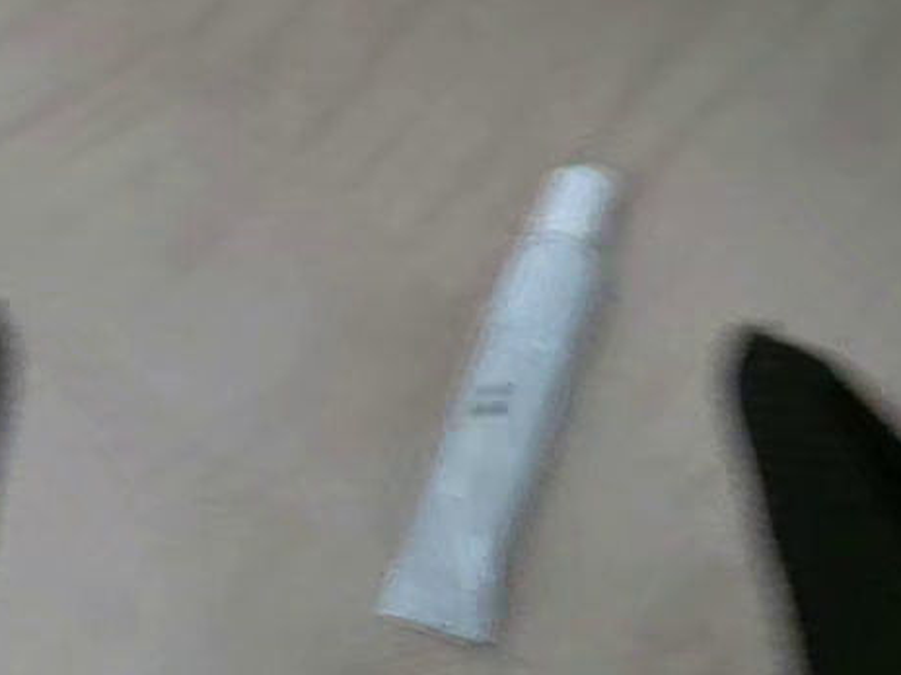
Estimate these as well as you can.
the tube at column 504, row 403 camera depth ... 0.18 m
the tube at column 504, row 403 longest visible dimension ... 0.07 m
